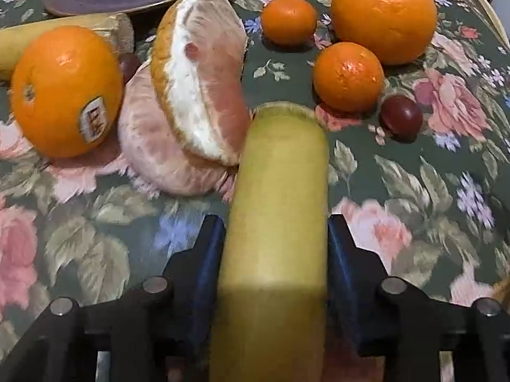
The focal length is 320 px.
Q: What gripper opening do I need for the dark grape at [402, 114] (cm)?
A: 2.4
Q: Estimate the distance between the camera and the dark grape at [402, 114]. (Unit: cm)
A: 14.9
